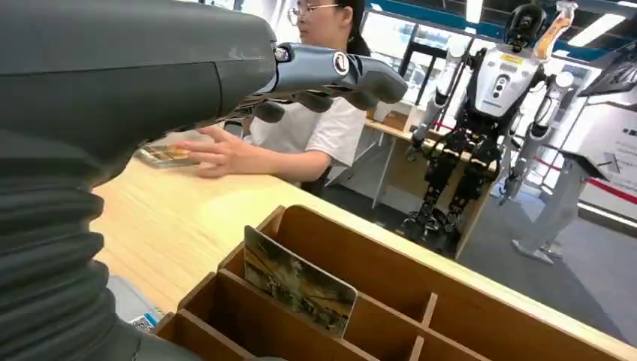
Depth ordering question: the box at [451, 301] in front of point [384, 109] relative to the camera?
yes
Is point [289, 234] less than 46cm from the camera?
yes
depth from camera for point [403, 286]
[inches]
~6.8in
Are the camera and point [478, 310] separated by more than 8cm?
yes
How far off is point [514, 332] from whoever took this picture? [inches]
~6.1in
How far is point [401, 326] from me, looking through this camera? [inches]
~5.8in
